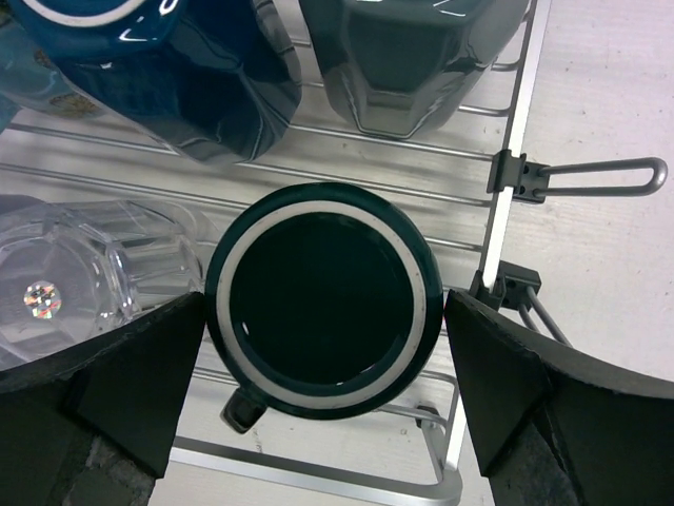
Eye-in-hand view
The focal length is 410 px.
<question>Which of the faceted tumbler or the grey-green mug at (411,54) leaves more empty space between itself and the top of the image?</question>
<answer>the faceted tumbler</answer>
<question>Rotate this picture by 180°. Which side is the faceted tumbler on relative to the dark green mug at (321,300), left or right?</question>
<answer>right</answer>
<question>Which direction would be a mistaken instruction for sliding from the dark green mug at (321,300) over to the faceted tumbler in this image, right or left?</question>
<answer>right</answer>
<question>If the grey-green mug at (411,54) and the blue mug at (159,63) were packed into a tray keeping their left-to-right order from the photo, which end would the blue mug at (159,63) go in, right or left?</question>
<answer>left</answer>
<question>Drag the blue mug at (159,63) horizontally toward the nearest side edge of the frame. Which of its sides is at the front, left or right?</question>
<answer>left</answer>
